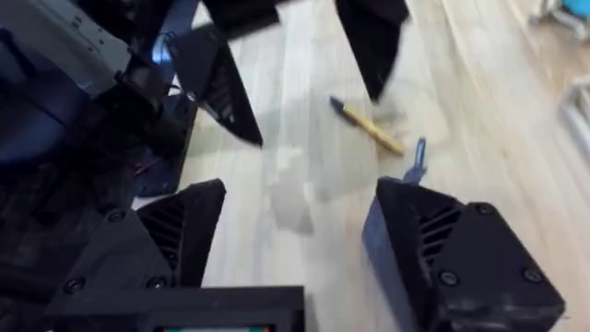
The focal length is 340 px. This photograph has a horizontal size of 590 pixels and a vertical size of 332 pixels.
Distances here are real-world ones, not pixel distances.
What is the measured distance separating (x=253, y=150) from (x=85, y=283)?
1.272ft

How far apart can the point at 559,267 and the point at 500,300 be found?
0.957 ft

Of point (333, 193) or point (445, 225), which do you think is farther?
point (333, 193)

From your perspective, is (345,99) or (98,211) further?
(98,211)

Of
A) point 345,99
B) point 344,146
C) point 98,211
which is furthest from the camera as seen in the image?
point 98,211

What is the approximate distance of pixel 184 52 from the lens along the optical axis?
0.821 feet

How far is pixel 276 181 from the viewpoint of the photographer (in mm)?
454

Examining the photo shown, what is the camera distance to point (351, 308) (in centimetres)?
34.6

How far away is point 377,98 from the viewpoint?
266 mm

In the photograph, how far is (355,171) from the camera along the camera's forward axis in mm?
430

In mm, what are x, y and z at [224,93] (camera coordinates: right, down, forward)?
(-57, -51, 256)

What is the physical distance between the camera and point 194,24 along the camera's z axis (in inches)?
28.30

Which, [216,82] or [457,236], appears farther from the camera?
[216,82]

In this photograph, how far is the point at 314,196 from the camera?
426mm

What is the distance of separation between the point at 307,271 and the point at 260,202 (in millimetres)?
112

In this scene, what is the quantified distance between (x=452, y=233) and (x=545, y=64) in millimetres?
444

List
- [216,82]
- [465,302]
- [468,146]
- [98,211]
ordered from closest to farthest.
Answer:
1. [465,302]
2. [216,82]
3. [468,146]
4. [98,211]

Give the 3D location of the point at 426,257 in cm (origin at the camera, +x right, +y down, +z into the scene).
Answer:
(4.6, 3.5, 12.3)

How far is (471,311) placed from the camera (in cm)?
9.8

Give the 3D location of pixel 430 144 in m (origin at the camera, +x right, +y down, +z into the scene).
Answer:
(0.164, -0.021, 0.423)

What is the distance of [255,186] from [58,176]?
1714mm

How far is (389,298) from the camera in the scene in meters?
0.341

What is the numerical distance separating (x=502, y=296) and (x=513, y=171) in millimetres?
331
